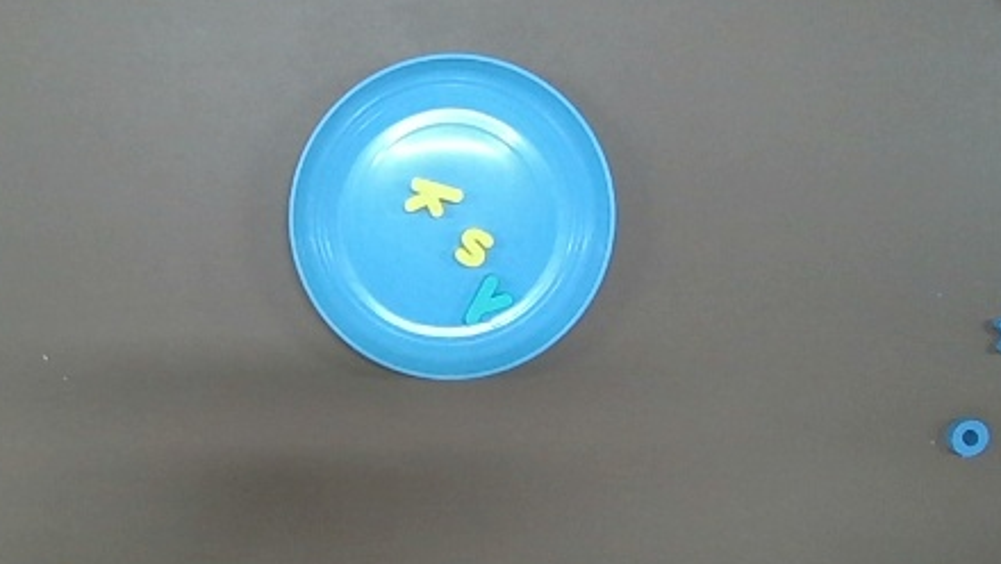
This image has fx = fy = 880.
<question>the blue plate at pixel (x=453, y=187), width</question>
<answer>197 mm</answer>
